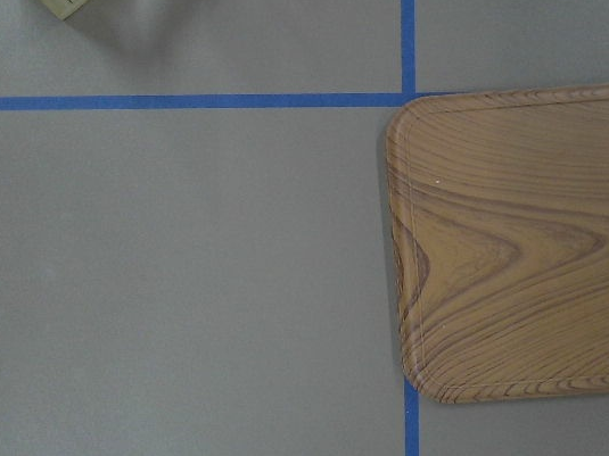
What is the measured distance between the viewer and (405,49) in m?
0.387

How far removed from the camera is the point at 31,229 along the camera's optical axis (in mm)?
390

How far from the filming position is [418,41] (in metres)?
0.387

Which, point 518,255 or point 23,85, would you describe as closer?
point 518,255

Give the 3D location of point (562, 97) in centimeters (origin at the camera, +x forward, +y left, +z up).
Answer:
(36.7, -18.1, 9.2)

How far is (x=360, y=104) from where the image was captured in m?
0.386

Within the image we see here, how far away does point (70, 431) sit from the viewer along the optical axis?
38.0 centimetres

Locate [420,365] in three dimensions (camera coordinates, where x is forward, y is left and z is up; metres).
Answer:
(0.361, -0.080, -0.095)

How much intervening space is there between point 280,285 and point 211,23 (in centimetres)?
19.9

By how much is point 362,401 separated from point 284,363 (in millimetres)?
62

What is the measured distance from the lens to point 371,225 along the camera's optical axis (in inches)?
14.94

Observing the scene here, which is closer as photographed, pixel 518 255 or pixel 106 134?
pixel 518 255

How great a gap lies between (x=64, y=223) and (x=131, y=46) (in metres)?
0.139

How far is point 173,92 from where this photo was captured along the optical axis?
0.392 meters

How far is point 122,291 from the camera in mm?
385

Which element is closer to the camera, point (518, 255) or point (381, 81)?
point (518, 255)

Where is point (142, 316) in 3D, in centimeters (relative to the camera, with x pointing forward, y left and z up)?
(38.3, 11.6, -6.4)

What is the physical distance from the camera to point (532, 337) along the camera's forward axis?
14.10 inches

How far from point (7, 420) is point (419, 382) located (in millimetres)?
296

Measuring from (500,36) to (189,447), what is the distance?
37.1cm

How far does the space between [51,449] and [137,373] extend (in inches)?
3.24
